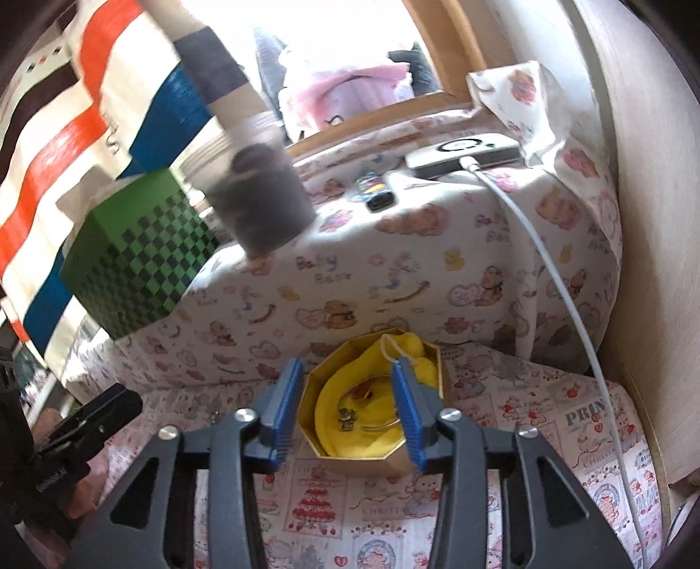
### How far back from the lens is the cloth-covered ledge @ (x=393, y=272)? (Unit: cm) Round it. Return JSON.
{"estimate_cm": 19}

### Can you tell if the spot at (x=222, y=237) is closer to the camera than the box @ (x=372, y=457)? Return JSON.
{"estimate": false}

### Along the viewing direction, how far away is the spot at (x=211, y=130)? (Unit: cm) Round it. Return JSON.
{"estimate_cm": 19}

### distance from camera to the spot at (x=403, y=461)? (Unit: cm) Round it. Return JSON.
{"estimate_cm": 15}

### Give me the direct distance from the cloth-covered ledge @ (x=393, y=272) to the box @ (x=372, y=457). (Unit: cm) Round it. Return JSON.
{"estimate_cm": 13}

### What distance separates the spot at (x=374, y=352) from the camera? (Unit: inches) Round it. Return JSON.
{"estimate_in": 9}

